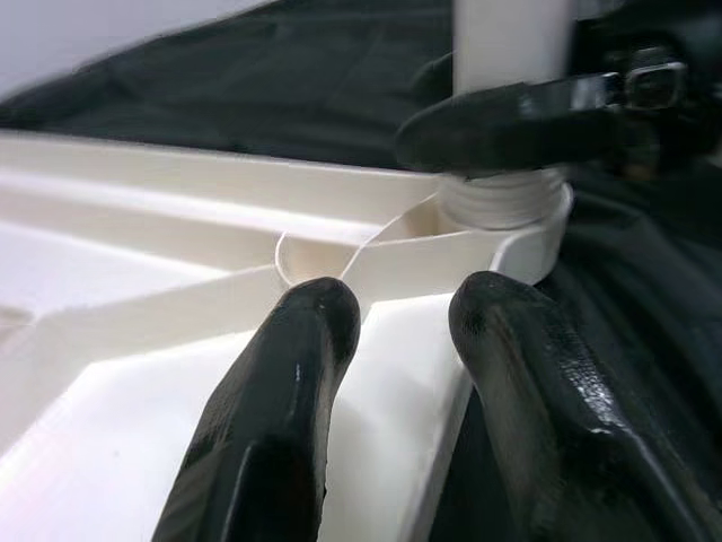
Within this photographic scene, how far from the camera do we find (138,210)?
0.757 feet

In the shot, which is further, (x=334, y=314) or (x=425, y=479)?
(x=425, y=479)

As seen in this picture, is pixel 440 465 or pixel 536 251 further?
pixel 536 251

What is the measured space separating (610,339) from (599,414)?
111 millimetres

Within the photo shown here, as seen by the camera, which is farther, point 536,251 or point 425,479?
point 536,251

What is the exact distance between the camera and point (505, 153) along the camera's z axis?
0.124 meters

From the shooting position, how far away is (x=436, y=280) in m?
0.174

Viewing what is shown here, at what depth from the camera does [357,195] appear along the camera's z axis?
0.197 m

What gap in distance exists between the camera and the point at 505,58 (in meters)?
0.121

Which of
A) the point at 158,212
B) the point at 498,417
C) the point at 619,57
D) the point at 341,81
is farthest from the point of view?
the point at 341,81

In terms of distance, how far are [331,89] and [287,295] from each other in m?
0.256

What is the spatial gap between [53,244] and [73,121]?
0.483 feet

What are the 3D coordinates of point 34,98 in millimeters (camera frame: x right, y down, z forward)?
(-278, -146, 388)

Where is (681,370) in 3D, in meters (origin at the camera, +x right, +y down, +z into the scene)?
(0.099, 0.031, 0.141)

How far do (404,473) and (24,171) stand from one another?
0.297 metres

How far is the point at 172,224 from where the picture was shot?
22.0 cm

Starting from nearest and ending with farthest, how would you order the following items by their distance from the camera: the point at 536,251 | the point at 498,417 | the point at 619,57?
the point at 498,417 < the point at 619,57 < the point at 536,251

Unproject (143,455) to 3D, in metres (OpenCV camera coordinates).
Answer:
(-0.070, 0.059, 0.146)

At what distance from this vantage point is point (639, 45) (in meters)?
0.111

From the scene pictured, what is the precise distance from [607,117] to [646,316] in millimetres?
76

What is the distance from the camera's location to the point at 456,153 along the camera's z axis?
13.5 cm

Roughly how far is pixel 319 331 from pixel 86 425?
0.133m

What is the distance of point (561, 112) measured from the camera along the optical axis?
11.4cm
